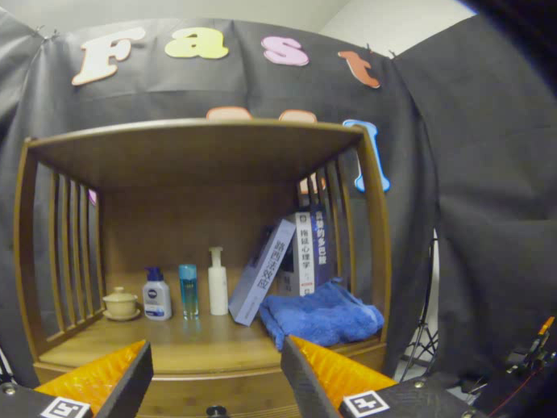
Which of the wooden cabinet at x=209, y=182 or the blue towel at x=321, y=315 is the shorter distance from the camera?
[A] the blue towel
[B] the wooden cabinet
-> A
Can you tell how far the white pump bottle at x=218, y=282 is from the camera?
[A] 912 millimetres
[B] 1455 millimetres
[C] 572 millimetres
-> C
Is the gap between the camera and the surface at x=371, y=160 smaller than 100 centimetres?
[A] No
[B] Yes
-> B
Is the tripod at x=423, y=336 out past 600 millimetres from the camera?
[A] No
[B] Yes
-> B
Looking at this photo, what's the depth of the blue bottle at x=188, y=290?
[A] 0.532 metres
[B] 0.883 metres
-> A
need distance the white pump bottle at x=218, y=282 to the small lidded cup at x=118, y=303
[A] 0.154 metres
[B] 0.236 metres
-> B
